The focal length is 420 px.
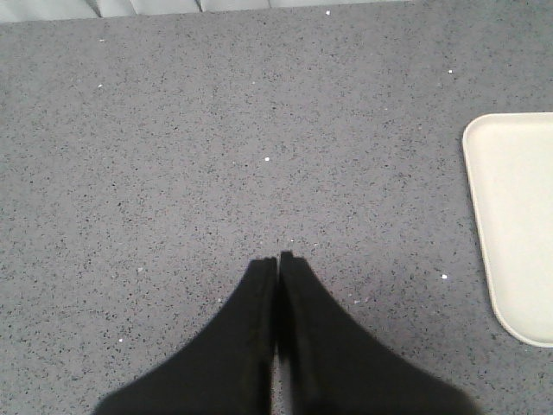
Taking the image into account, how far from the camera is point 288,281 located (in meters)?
0.106

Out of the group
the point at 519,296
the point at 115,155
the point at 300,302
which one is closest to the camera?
the point at 300,302

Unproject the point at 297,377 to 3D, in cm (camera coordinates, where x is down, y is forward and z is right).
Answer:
(3.3, 7.5, 0.4)

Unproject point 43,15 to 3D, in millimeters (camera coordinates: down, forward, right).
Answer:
(-236, 584, -319)

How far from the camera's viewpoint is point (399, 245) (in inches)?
15.38

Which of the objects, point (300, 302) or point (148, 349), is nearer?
point (300, 302)

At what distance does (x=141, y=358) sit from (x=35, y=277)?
0.139 m

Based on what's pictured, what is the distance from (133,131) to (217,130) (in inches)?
3.83

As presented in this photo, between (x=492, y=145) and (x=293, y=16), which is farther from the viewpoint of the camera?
(x=293, y=16)

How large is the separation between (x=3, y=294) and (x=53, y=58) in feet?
1.008

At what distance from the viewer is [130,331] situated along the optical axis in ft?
1.244

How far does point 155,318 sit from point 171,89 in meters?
0.267

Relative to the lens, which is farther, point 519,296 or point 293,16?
point 293,16

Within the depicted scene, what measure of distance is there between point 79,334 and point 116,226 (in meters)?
0.103

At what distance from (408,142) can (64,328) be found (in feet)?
1.232

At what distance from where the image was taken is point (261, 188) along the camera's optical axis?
0.433 metres

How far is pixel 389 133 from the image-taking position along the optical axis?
0.448m

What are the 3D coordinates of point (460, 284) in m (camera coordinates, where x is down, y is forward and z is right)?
(0.083, 0.368, 0.159)

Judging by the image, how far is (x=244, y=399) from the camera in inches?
2.38

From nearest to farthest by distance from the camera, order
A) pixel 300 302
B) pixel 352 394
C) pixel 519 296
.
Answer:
pixel 352 394 < pixel 300 302 < pixel 519 296

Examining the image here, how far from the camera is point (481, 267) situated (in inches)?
14.68

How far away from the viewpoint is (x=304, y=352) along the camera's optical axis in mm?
75

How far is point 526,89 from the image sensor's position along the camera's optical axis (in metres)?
0.454
